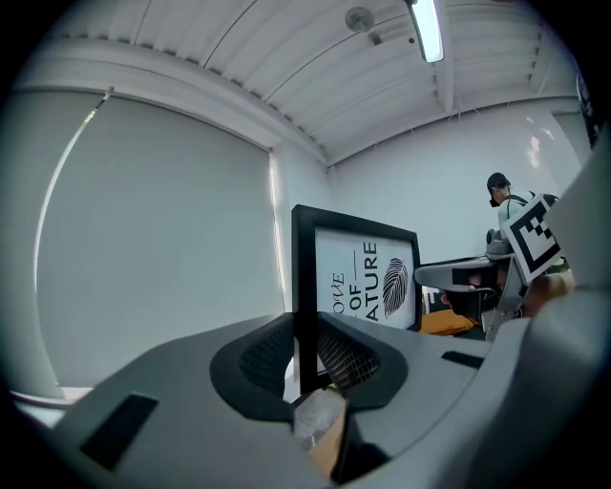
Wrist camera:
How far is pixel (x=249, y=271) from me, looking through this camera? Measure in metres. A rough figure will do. Along the camera's viewing axis, pixel (x=249, y=271) is 1.2 m out.
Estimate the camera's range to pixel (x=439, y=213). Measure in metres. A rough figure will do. The distance from the camera to pixel (x=439, y=213) comes out to 1.6 m.
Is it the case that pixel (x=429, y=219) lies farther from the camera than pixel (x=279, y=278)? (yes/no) Yes.
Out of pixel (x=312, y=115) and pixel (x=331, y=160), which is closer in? Measured from the camera, the closer of pixel (x=312, y=115) and pixel (x=331, y=160) is pixel (x=312, y=115).
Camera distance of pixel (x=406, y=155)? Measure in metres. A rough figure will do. The range from the camera to pixel (x=406, y=155) is 1.8 m.
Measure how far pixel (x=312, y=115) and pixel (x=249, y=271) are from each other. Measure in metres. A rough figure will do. The real-world distance between pixel (x=312, y=115) and pixel (x=249, y=271) is approximately 2.1 m.
